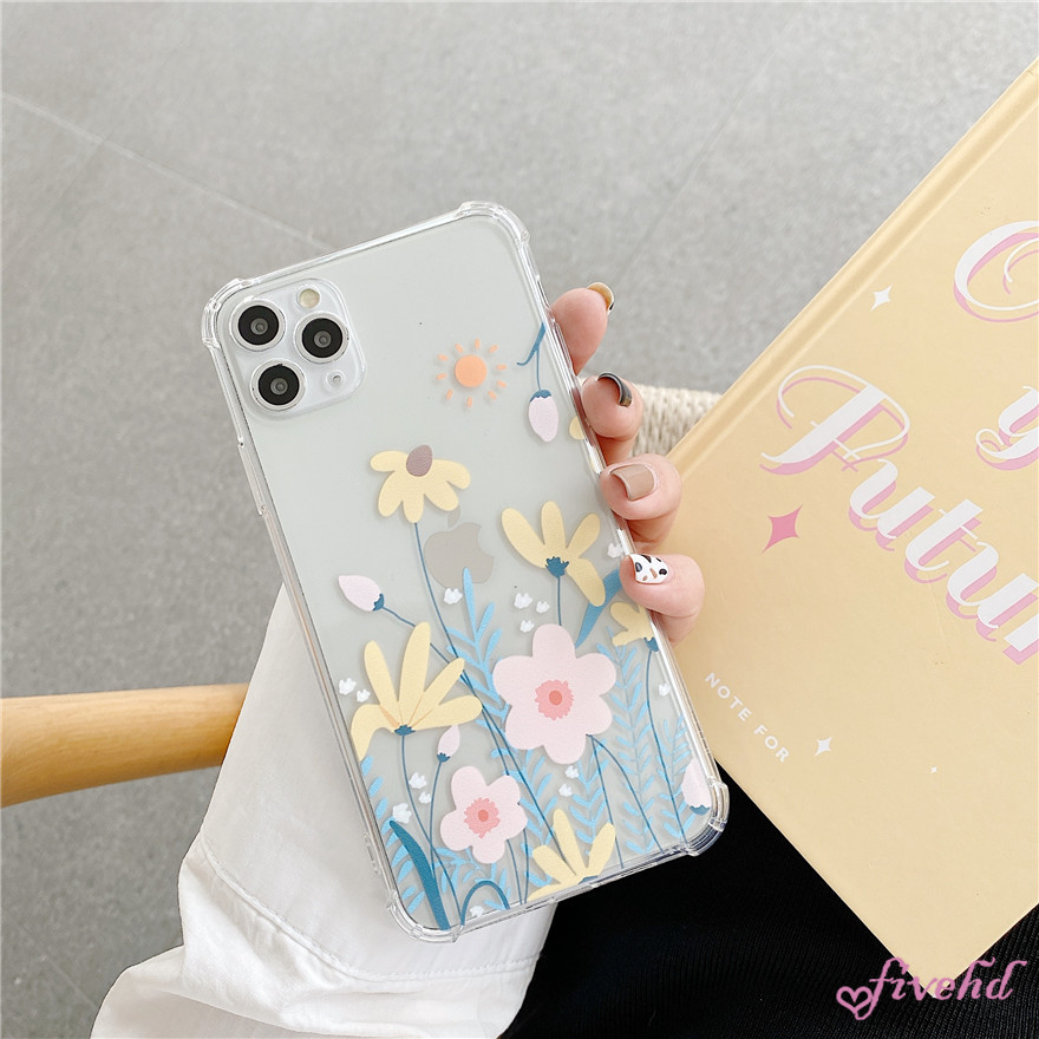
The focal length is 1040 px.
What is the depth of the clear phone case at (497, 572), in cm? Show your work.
Opposite edges: (357, 249), (576, 894)
Real size: about 15.5 cm
Apparent size = sqrt((576 - 357)^2 + (894 - 249)^2) = 681 px
Depth = focal length * real size / apparent size = 1040 * 15.5 / 681 = 23.7 cm
